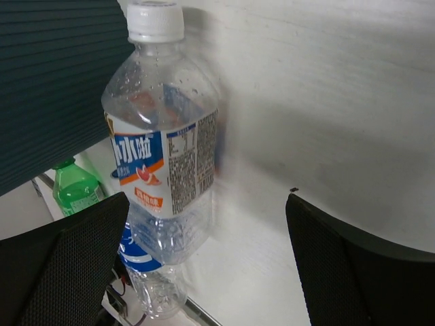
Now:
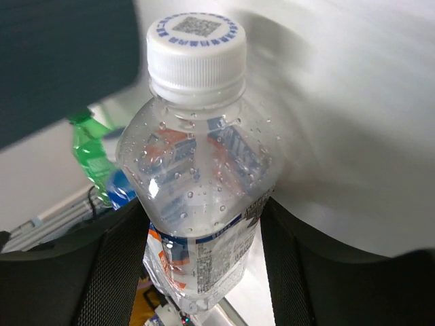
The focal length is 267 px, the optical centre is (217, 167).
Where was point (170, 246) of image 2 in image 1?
moved
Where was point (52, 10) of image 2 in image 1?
[86, 70]
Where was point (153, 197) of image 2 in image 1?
moved
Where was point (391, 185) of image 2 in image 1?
[323, 153]
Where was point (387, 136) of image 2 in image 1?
[315, 125]
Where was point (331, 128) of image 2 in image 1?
[285, 127]
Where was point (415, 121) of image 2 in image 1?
[326, 114]
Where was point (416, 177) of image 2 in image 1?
[333, 145]
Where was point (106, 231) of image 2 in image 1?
on the gripper
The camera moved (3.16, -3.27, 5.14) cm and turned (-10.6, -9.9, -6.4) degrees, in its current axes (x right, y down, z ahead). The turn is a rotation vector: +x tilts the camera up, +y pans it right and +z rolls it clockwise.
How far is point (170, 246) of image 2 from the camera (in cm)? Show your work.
Same point in image 1: it moved, so can't triangulate
Depth: about 11.3 cm
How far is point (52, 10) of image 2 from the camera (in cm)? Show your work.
Same point in image 1: (86, 70)
Lens distortion: small
Corrected for the turn = (86, 70) rotated by (10.6, 9.9, 6.4) degrees = (145, 6)
Parallax in x = 145 - 52 = 93 px
Pixels from centre = 145 - 217 = -72 px
Depth = (focal length * move right - pixels from centre * move ahead) / parallax = (267 * 3.16 - (-72) * 5.14) / 93 = (843.72 - (-370.08)) / 93 = 1213.8 / 93 = 13.1 cm
